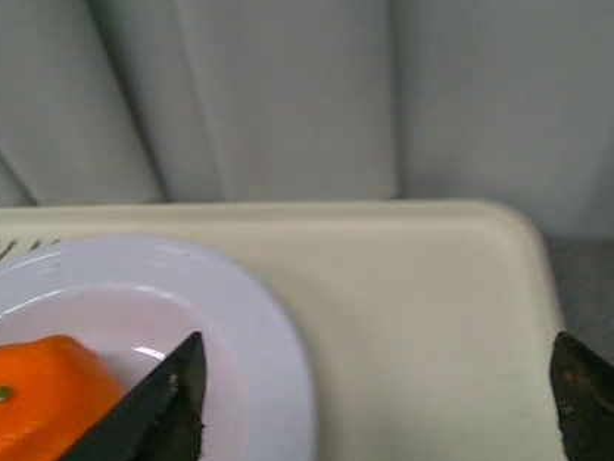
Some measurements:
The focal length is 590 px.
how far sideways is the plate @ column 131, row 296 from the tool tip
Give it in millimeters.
left by 102 millimeters
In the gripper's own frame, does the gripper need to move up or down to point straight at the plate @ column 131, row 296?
down
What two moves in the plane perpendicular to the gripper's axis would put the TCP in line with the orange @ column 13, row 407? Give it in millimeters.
left by 119 millimeters; down by 95 millimeters
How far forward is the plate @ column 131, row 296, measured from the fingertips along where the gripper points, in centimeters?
~15.5 centimeters
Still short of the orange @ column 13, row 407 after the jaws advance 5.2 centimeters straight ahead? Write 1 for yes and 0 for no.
1
